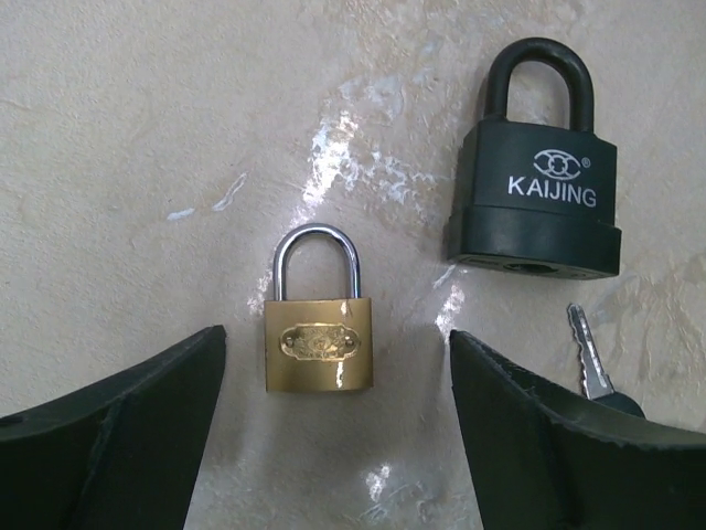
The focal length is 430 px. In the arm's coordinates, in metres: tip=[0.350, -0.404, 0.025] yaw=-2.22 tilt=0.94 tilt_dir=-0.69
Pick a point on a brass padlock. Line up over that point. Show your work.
Brass padlock: at (317, 339)
Going straight down, the gripper lands at: (336, 339)
Gap right in the image ~ -0.006 m
Gap up in the image ~ 0.000 m
Image right, in the arm's axes = (cos(yaw), sin(yaw)) = (cos(-2.22), sin(-2.22)) = (-0.605, -0.797)
Image up, in the arm's axes = (-sin(yaw), cos(yaw)) = (0.797, -0.605)
Move = gap right * image right + gap up * image up = -0.006 * (-0.605, -0.797) + 0.000 * (0.797, -0.605) = (0.004, 0.005) m
New position = tip + move = (0.350, -0.404) + (0.004, 0.005) = (0.354, -0.399) m
Distance to move = sqrt(0.004**2 + 0.005**2) = 0.006 m
Lined up already (within 0.02 m)? 0.006 < 0.02, so yes
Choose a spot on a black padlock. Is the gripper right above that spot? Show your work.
Black padlock: at (533, 212)
Going straight down, the gripper lands at: (336, 339)
Gap right in the image ~ 0.064 m
Gap up in the image ~ 0.042 m
Image right, in the arm's axes = (cos(yaw), sin(yaw)) = (cos(-2.22), sin(-2.22)) = (-0.605, -0.797)
Image up, in the arm's axes = (-sin(yaw), cos(yaw)) = (0.797, -0.605)
Move = gap right * image right + gap up * image up = 0.064 * (-0.605, -0.797) + 0.042 * (0.797, -0.605) = (-0.005, -0.076) m
New position = tip + move = (0.350, -0.404) + (-0.005, -0.076) = (0.345, -0.480) m
Distance to move = sqrt((-0.005)**2 + (-0.076)**2) = 0.076 m
Lined up (within 0.02 m)? 0.076 >= 0.02, so no
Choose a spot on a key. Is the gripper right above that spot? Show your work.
Key: at (597, 387)
Going straight down, the gripper lands at: (336, 339)
Gap right in the image ~ 0.101 m
Gap up in the image ~ -0.019 m
Image right, in the arm's axes = (cos(yaw), sin(yaw)) = (cos(-2.22), sin(-2.22)) = (-0.605, -0.797)
Image up, in the arm's axes = (-sin(yaw), cos(yaw)) = (0.797, -0.605)
Move = gap right * image right + gap up * image up = 0.101 * (-0.605, -0.797) + (-0.019) * (0.797, -0.605) = (-0.076, -0.069) m
New position = tip + move = (0.350, -0.404) + (-0.076, -0.069) = (0.274, -0.473) m
Distance to move = sqrt((-0.076)**2 + (-0.069)**2) = 0.103 m
Lined up (within 0.02 m)? 0.103 >= 0.02, so no
